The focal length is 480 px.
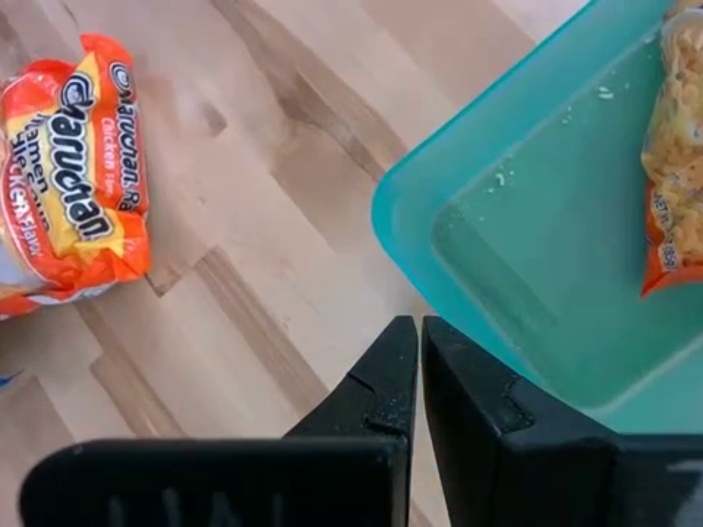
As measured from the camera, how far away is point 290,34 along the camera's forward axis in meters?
0.240

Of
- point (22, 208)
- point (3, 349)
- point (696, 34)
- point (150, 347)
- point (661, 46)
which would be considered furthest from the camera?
point (3, 349)

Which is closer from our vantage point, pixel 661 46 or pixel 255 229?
pixel 661 46

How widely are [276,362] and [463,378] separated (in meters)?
0.170

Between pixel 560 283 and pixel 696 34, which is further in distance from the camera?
pixel 560 283

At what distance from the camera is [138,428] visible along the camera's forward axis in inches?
9.92

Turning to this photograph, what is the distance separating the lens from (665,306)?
185 millimetres

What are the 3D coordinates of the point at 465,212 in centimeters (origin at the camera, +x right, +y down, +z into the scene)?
(5.1, -2.3, 21.1)

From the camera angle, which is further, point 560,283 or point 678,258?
point 560,283

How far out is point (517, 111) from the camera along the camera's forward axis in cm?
20.6

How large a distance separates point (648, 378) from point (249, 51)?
0.240 m

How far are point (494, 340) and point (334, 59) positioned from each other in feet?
0.502

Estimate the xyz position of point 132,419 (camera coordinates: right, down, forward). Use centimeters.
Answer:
(-11.3, 8.1, 25.3)

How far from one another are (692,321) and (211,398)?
0.718 ft

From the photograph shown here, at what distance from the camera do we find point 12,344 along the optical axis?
27.9cm

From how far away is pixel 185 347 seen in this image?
24.7 centimetres

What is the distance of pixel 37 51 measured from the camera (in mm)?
287

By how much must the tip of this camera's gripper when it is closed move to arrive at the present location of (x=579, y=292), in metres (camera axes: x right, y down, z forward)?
(0.079, -0.006, 0.086)

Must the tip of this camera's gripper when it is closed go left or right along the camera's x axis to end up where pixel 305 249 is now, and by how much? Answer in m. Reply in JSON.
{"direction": "left", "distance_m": 0.039}

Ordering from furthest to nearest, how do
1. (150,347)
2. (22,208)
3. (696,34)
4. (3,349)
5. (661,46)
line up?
(3,349), (150,347), (22,208), (661,46), (696,34)

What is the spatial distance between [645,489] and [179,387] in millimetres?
243

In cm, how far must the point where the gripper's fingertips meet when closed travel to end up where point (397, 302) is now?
10.8

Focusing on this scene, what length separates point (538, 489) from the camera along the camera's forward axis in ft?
0.149

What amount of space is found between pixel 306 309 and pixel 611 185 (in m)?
0.146

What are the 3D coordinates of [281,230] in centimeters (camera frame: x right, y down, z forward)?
(-3.4, -1.6, 23.5)

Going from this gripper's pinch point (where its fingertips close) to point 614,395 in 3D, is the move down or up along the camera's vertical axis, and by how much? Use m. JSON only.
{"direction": "down", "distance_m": 0.036}

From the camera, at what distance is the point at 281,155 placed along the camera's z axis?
9.35 inches
